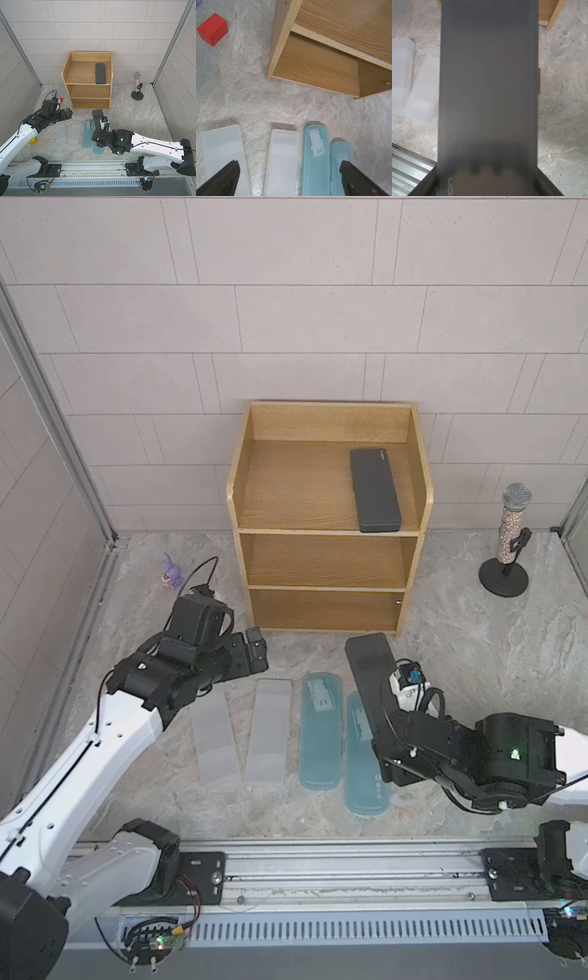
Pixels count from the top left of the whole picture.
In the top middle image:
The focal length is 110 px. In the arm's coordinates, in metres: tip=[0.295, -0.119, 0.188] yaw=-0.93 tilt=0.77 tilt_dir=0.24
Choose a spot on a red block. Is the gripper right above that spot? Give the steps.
Red block: pixel (212, 28)
Where the gripper would land: (264, 142)
Offset right in the image: about -0.125 m
Offset up in the image: about 0.227 m
Image right, in the arm's axes = (cos(yaw), sin(yaw)) = (cos(-0.93), sin(-0.93)) = (0.598, -0.802)
Image up, in the arm's axes = (-sin(yaw), cos(yaw)) = (0.802, 0.598)
Move = offset right * image right + offset up * image up = -0.125 * (0.598, -0.802) + 0.227 * (0.802, 0.598) = (0.107, 0.236) m
Goal = tip + move = (0.295, -0.119) + (0.107, 0.236) = (0.402, 0.117) m
Length of the move = sqrt(0.107^2 + 0.236^2) = 0.259 m
Lined up (within 0.02 m)? 0.259 >= 0.02, so no
